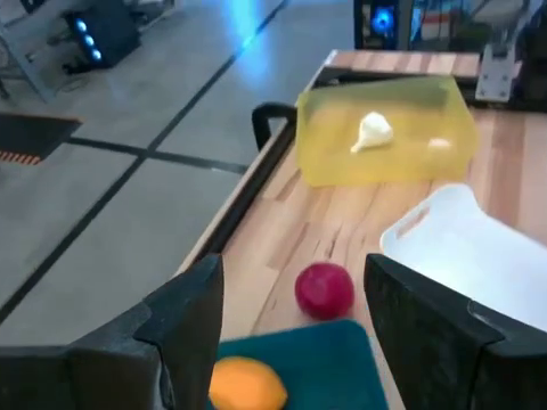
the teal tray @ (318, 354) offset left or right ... Right 5.2 centimeters.
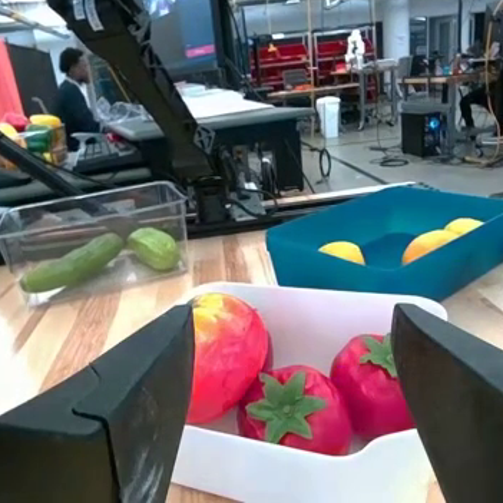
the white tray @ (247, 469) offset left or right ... Left 1.0 centimeters.
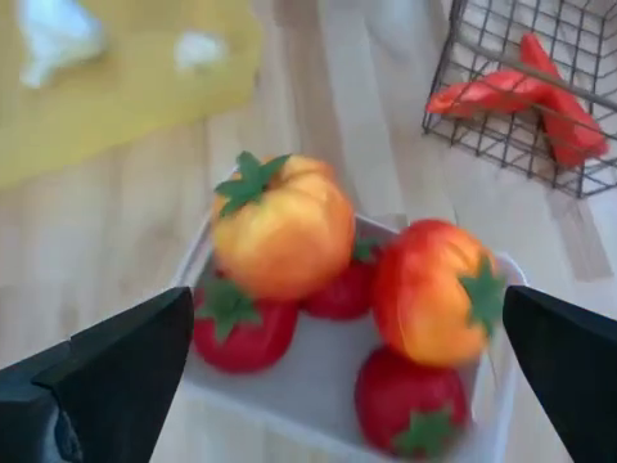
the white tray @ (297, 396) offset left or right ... Left 2.0 centimeters.
